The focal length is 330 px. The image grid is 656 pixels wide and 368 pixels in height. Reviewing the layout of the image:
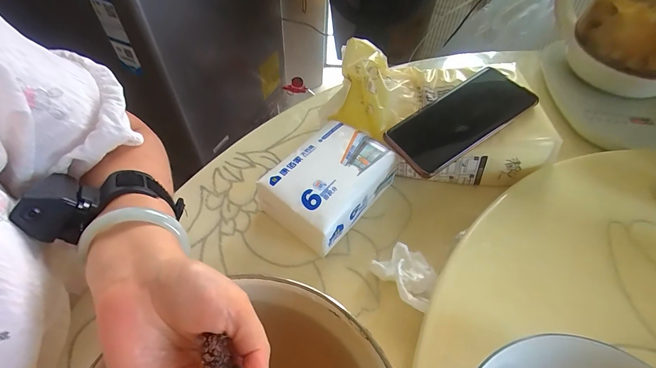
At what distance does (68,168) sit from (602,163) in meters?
0.544

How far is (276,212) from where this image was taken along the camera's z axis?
34.5 centimetres

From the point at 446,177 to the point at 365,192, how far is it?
4.51 inches

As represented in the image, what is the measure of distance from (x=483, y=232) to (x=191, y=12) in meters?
1.336

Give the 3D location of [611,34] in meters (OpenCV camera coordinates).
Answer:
(0.365, -0.192, 0.423)

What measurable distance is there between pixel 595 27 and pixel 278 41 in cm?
85.6

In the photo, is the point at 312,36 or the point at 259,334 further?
the point at 312,36

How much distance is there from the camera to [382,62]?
39.7cm

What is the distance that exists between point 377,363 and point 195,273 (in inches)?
5.15

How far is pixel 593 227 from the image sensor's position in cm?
32.4

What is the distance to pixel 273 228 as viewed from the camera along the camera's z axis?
36.3 centimetres

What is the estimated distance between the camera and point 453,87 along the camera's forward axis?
1.281 ft

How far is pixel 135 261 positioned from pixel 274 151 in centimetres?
23.9

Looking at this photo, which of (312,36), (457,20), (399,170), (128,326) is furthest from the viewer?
(312,36)

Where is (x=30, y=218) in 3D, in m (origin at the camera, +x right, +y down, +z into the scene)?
(-0.199, 0.023, 0.220)

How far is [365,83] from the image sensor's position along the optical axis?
37.8 centimetres

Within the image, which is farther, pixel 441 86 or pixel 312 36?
pixel 312 36

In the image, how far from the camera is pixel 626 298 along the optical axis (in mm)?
287

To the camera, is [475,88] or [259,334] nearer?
[259,334]

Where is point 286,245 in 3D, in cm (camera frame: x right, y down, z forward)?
(-4.4, 6.6, 35.3)

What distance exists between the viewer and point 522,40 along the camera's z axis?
24.58 inches

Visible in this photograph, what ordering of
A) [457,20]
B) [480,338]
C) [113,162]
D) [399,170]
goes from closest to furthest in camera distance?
1. [480,338]
2. [113,162]
3. [399,170]
4. [457,20]

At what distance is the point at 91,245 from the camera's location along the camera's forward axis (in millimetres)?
223
